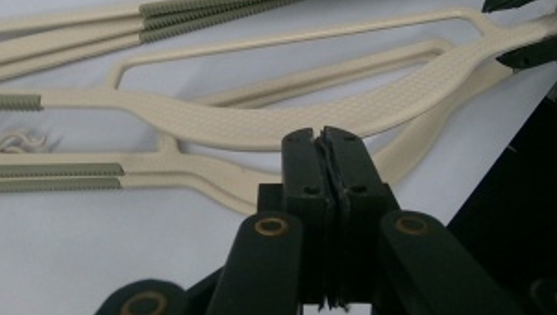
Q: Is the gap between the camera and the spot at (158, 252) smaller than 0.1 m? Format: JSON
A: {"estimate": false}
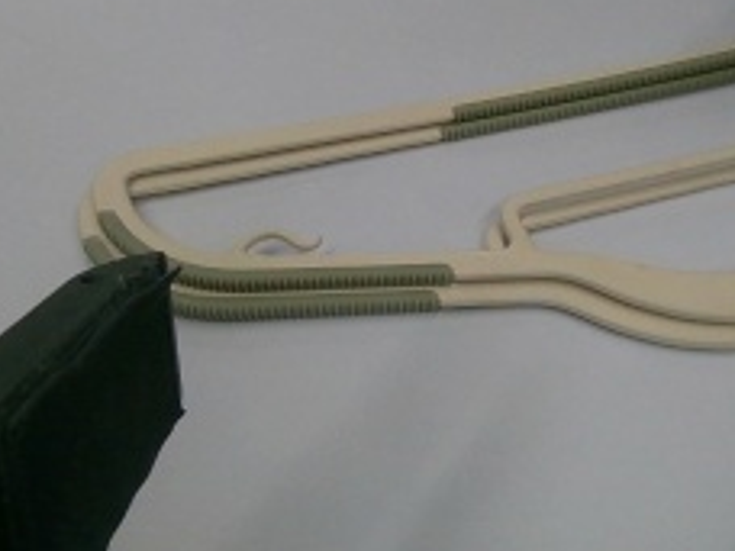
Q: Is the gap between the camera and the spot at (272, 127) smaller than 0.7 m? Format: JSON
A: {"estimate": true}
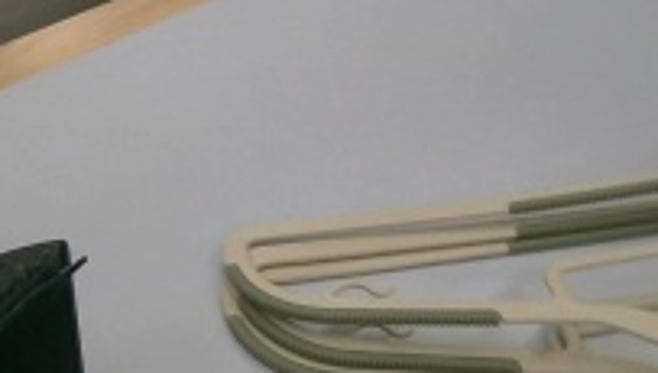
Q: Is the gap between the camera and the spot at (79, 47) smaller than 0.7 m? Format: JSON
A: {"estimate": true}
